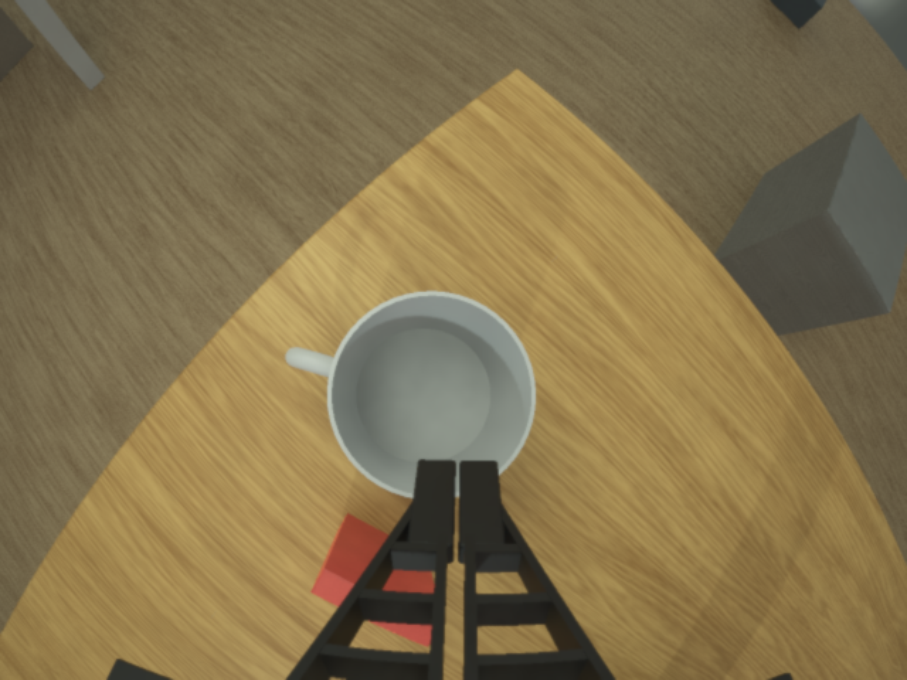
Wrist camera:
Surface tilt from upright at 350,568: 0°
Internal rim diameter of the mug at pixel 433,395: 9.0 cm
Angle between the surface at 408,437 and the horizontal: 0°
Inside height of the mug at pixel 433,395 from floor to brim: 7.4 cm
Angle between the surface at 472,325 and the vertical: 3°
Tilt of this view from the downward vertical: 10°
